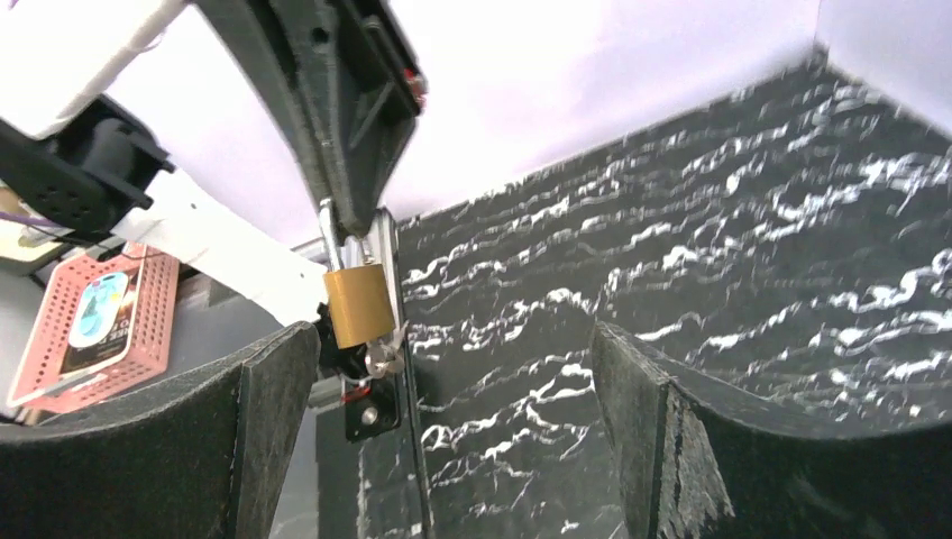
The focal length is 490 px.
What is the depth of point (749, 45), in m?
0.750
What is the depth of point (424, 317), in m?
0.663
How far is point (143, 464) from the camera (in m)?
0.071
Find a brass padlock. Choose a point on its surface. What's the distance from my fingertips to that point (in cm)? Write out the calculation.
Where the fingertips would meet: at (451, 332), depth: about 14.9 cm
Brass padlock: at (358, 297), depth: about 19.9 cm
Forward = object depth - fingertip depth = 19.9 - 14.9 = 5.0 cm
Right of the fingertips: about -4.0 cm
Down from the fingertips: about -0.8 cm
Total distance = sqrt(forward^2 + right^2 + down^2) = sqrt(5.0^2 + (-4.0)^2 + (-0.8)^2) = 6.5 cm
